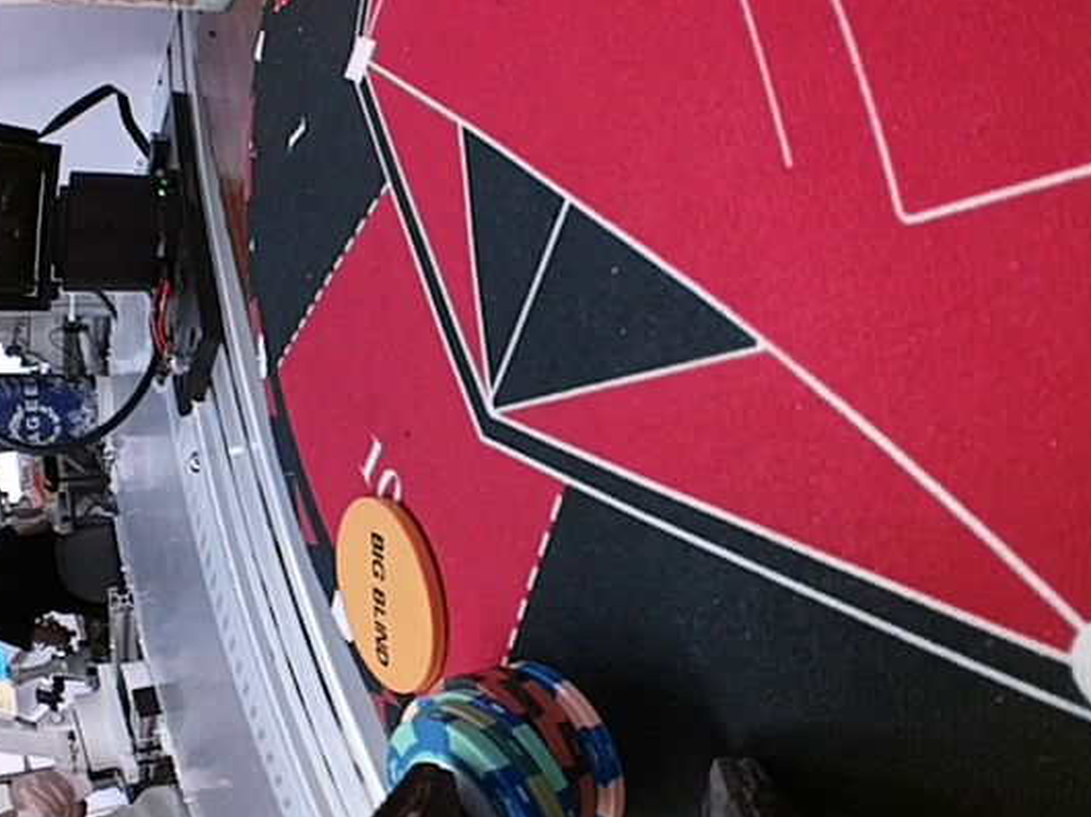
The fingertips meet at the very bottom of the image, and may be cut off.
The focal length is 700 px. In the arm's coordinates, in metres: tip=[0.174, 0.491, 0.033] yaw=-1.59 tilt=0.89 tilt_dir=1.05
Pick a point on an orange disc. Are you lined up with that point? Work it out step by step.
Orange disc: pixel (390, 581)
Going straight down, the gripper lands at: (582, 795)
Gap right in the image ≈ -0.076 m
Gap up in the image ≈ 0.017 m
Image right, in the arm's axes = (cos(yaw), sin(yaw)) = (cos(-1.59), sin(-1.59)) = (-0.019, -1.000)
Image up, in the arm's axes = (-sin(yaw), cos(yaw)) = (1.000, -0.019)
Move = gap right × image right + gap up × image up = -0.076 × (-0.019, -1.000) + 0.017 × (1.000, -0.019) = (0.018, 0.076) m
Goal = tip + move = (0.174, 0.491) + (0.018, 0.076) = (0.192, 0.567) m
Length of the move = √(0.018² + 0.076²) = 0.078 m
Lined up (within 0.02 m)? 0.078 ≥ 0.02, so no
